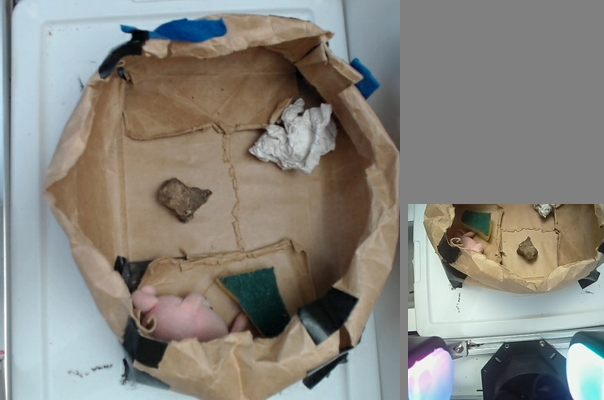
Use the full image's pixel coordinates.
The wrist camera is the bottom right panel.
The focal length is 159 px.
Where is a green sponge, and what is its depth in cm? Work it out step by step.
Position in the image: (476, 220)
Endpoints: (464, 223), (491, 227)
Size in the image = √((491 - 464)² + (227 - 223)²) = 27 px
Real size ≈ 4.9 cm
Depth = focal length × real size / size in the image = 159 × 4.9 / 27 = 28.9 cm
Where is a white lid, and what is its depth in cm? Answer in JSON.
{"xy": [527, 310], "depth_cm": 27.7}
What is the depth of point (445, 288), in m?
0.288
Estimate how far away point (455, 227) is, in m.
0.295
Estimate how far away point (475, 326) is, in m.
0.278
